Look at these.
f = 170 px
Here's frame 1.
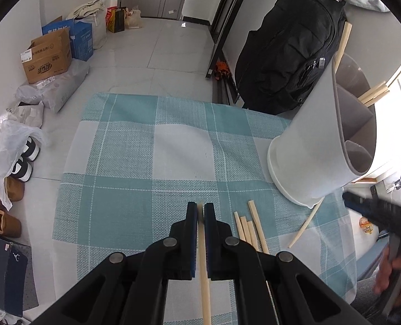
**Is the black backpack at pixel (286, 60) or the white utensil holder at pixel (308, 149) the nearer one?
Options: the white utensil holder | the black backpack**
the white utensil holder

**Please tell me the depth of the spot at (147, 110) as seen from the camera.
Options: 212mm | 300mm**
212mm

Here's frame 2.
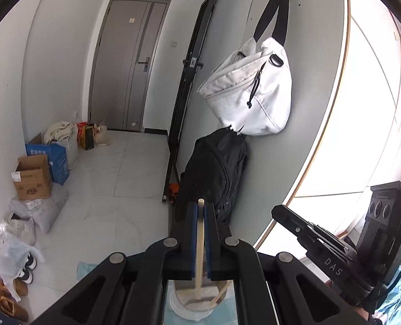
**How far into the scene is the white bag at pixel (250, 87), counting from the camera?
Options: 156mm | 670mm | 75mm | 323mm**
323mm

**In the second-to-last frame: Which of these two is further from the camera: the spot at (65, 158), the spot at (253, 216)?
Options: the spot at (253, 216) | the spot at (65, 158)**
the spot at (65, 158)

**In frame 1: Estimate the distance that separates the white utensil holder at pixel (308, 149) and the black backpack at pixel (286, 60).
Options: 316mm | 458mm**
316mm

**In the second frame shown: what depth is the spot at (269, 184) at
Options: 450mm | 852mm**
450mm

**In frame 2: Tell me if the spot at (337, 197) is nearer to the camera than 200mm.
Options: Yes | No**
No

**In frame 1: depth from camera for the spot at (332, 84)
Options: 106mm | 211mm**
106mm

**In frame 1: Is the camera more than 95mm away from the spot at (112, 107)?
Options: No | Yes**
Yes

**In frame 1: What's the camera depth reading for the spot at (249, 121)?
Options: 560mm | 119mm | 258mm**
258mm

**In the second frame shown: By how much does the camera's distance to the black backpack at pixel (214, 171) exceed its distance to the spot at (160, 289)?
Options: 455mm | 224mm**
455mm

